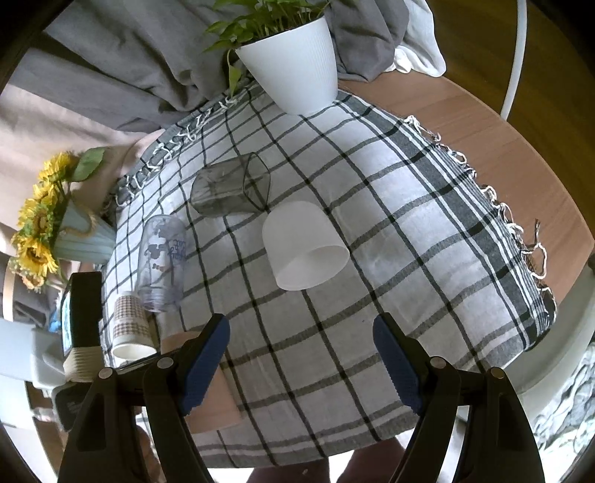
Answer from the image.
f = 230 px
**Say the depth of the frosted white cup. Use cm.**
Roughly 17.7 cm.

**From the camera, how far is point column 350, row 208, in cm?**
24.5 cm or so.

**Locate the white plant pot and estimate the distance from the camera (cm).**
column 294, row 63, 22.6 cm

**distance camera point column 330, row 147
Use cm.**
It's roughly 28.2 cm from the lens.

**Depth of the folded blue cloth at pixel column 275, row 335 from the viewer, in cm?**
I can't spot any folded blue cloth.

